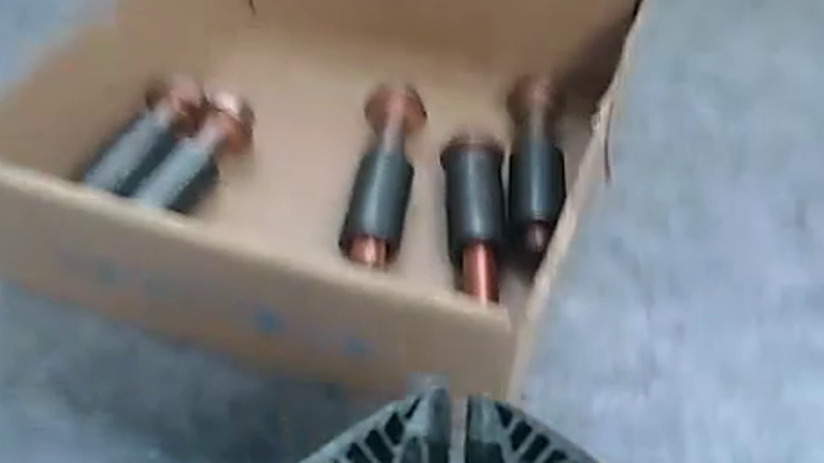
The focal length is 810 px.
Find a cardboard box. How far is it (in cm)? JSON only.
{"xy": [294, 8], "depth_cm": 31.6}
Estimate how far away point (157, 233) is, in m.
0.187
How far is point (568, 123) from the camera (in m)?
0.294
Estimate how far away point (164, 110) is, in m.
0.265
